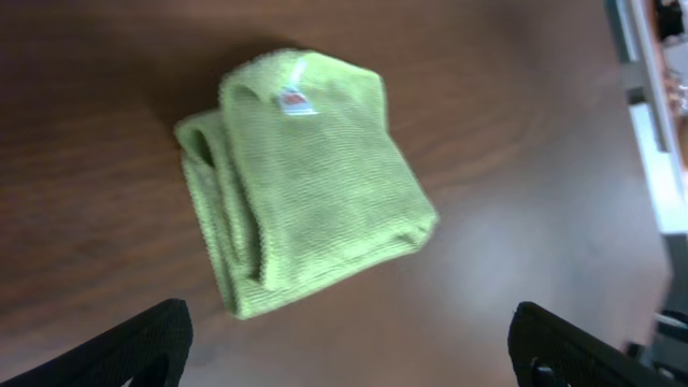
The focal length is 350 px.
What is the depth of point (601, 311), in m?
0.53
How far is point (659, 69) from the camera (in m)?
0.94
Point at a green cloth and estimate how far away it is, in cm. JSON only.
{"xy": [314, 208], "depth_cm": 18.1}
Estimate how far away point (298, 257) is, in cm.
17.1
